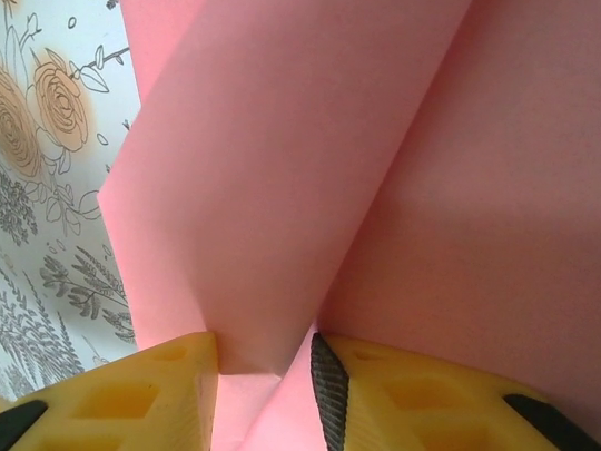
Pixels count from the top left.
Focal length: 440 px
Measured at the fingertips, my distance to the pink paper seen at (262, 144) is 47 millimeters.
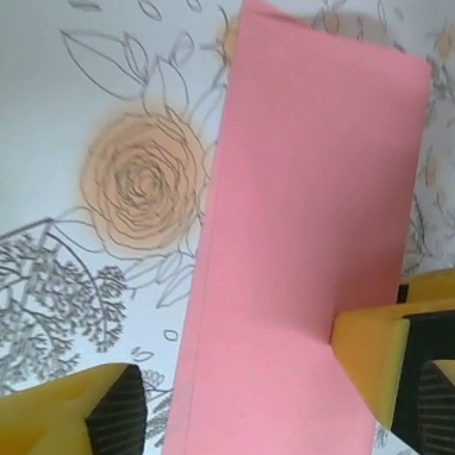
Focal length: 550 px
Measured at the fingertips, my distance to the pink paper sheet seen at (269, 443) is 110 millimeters.
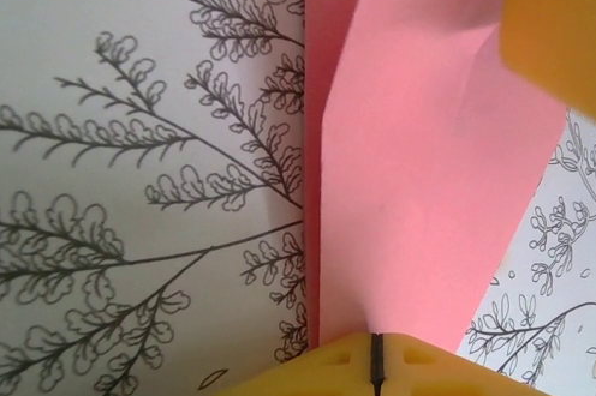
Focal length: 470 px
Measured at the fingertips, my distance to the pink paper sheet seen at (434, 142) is 47 millimeters.
